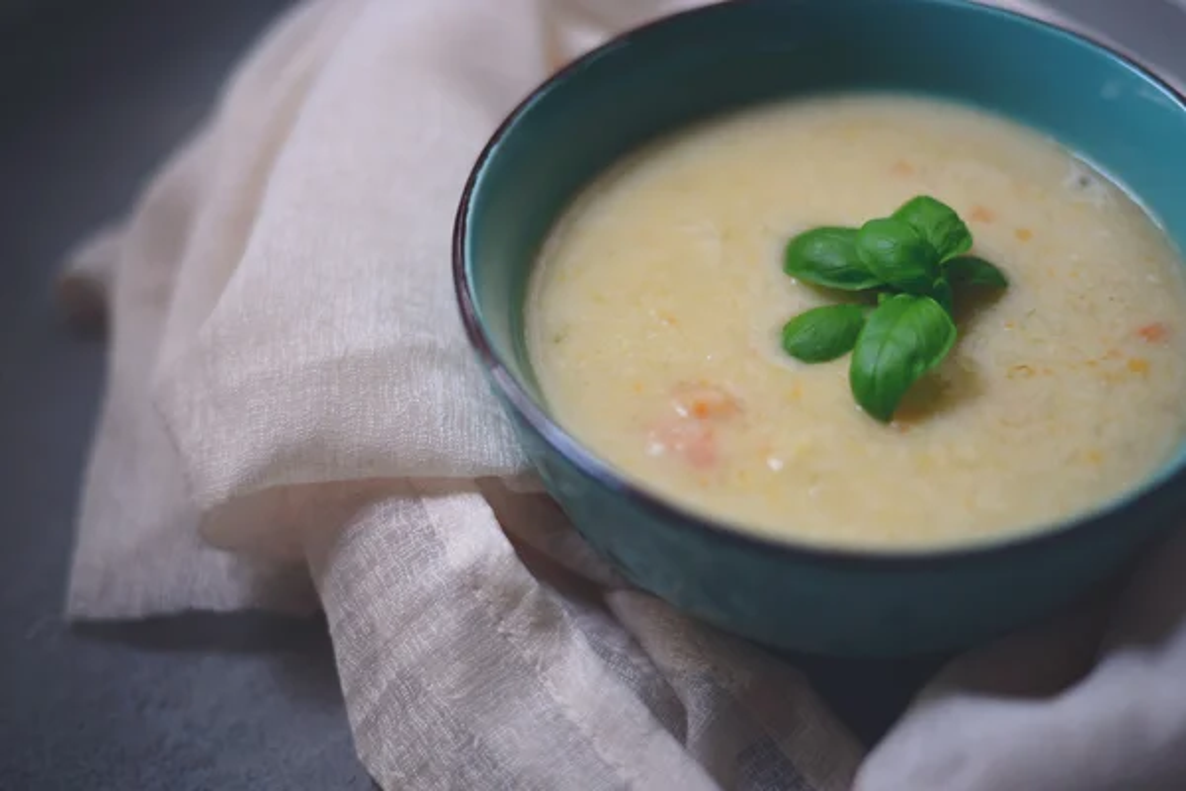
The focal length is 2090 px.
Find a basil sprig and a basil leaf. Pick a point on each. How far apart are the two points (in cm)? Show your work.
Basil sprig: pixel (900, 291), depth: about 41.2 cm
Basil leaf: pixel (898, 351), depth: about 39.2 cm
Offset across the image: about 1.3 cm
Depth offset = 41.2 - 39.2 = 2.0 cm
Distance = sqrt(offset across the image^2 + depth offset^2) = sqrt(1.3^2 + 2.0^2) = 2.4 cm
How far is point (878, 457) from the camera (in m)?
0.39
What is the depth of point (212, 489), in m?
0.43
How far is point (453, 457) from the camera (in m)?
0.42
